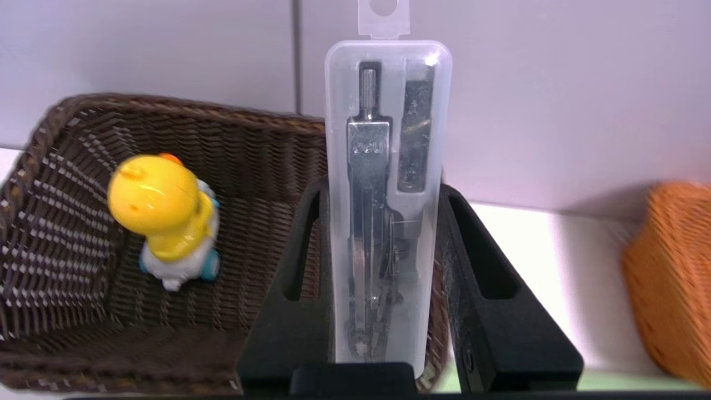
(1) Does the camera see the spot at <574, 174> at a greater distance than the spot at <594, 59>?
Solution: yes
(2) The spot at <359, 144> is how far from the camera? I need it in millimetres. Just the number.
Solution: 126
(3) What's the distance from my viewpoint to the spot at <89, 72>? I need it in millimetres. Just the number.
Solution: 263
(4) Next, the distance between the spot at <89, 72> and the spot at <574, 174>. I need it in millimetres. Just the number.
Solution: 417
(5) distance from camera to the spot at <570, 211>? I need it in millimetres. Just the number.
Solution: 397
